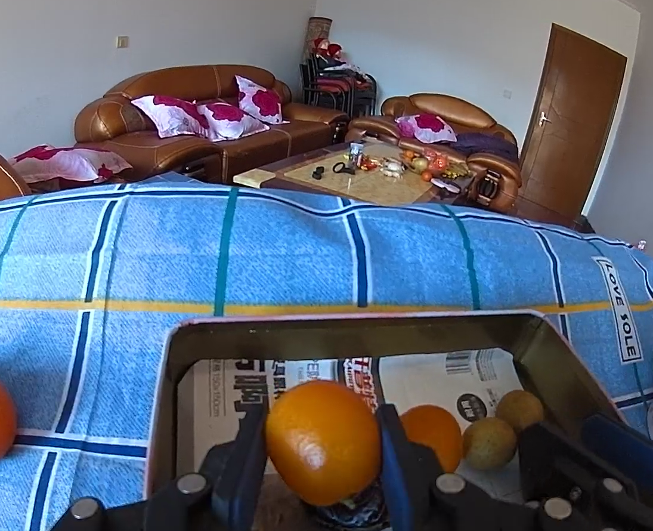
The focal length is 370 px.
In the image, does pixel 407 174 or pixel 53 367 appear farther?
pixel 407 174

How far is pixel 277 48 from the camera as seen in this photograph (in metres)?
3.317

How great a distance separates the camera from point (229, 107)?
2309mm

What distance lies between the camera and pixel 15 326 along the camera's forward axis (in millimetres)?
155

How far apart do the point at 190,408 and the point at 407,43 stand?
4.263m

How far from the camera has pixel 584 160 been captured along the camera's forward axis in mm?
3183

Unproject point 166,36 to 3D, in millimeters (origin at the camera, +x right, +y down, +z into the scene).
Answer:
(-1161, -1784, 2165)

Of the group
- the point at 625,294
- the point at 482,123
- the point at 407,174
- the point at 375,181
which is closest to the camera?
the point at 625,294

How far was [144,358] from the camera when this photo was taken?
168mm

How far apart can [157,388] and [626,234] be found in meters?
3.575

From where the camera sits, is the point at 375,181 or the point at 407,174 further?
the point at 407,174

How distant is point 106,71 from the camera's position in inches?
73.65

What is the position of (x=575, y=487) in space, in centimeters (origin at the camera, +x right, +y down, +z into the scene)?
(8.0, 6.6, 7.9)

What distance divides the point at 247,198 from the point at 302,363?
0.358 feet

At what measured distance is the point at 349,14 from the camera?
11.488 ft

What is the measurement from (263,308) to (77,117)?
245.8cm

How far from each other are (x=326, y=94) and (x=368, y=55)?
804 millimetres

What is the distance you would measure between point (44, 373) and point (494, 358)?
0.262 metres

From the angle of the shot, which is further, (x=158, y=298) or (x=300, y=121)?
(x=300, y=121)

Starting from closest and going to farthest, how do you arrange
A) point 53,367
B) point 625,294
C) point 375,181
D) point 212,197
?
point 53,367, point 212,197, point 625,294, point 375,181

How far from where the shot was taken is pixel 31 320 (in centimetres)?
16.0

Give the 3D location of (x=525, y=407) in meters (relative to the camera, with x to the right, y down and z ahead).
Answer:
(0.100, 0.067, 0.153)

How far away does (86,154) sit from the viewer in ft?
3.552
